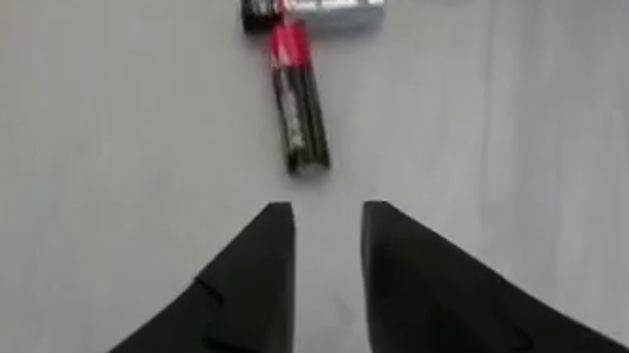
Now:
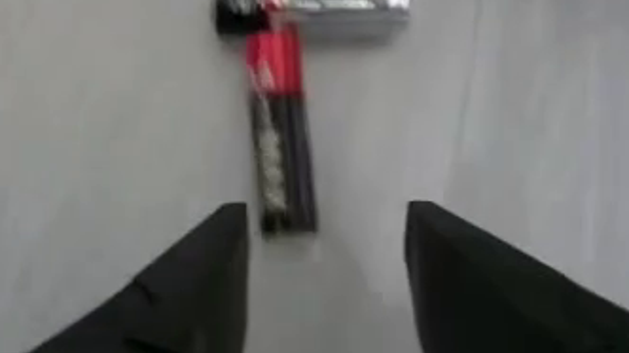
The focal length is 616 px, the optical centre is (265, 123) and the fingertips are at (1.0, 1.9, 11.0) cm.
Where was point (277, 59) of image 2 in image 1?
[291, 45]
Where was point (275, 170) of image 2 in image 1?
[295, 120]
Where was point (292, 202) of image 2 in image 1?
[309, 141]
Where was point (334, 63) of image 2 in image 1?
[333, 48]
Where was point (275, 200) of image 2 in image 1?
[296, 140]
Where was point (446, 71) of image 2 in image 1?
[418, 49]
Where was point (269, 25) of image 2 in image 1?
[283, 22]
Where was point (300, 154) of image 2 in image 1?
[312, 109]
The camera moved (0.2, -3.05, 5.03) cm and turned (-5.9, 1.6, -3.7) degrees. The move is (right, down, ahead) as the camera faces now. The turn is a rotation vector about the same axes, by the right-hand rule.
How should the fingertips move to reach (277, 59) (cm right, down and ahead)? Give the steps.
Match in image 1: (291, 45)
Lens distortion: small
Without the rotation = (291, 45) rotated by (5.9, -1.6, 3.7) degrees = (281, -19)
Disparity in y = -19 − 59 = -78 px
Pixels from centre = -19 − 123 = -142 px
Depth = (focal length × move down − pixels from centre × move ahead) ÷ disparity = (616 × (-3.05) − (-142) × 5.03) ÷ (-78) = (-1878.8 − (-714.26)) ÷ (-78) = -1164.54 ÷ (-78) = 14.9 cm
Right of the camera = (x − centre x) × depth ÷ focal length = (277 − 265) × 14.9 ÷ 616 = 0.3 cm
Down from the camera = (y − centre y) × depth ÷ focal length = (59 − 123) × 14.9 ÷ 616 = -1.5 cm
From the fingertips = (right, down, depth) − fingertips = (0.3, -1.5, 14.9) − (1.0, 1.9, 11.0) = (-0.7, -3.4, 3.9) cm
Would the fingertips close on that exact spot? no
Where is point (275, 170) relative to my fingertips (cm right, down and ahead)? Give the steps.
Match in image 1: (295, 120)
Lens distortion: small
Without the rotation = (295, 120) rotated by (5.9, -1.6, 3.7) degrees = (280, 58)
Disparity in y = 58 − 170 = -112 px
Pixels from centre = 58 − 123 = -65 px
Depth = (focal length × move down − pixels from centre × move ahead) ÷ disparity = (616 × (-3.05) − (-65) × 5.03) ÷ (-112) = (-1878.8 − (-326.95)) ÷ (-112) = -1551.85 ÷ (-112) = 13.9 cm
Right of the camera = (x − centre x) × depth ÷ focal length = (275 − 265) × 13.9 ÷ 616 = 0.2 cm
Down from the camera = (y − centre y) × depth ÷ focal length = (170 − 123) × 13.9 ÷ 616 = 1.1 cm
From the fingertips = (right, down, depth) − fingertips = (0.2, 1.1, 13.9) − (1.0, 1.9, 11.0) = (-0.8, -0.8, 2.9) cm
Would the fingertips close on that exact spot? no
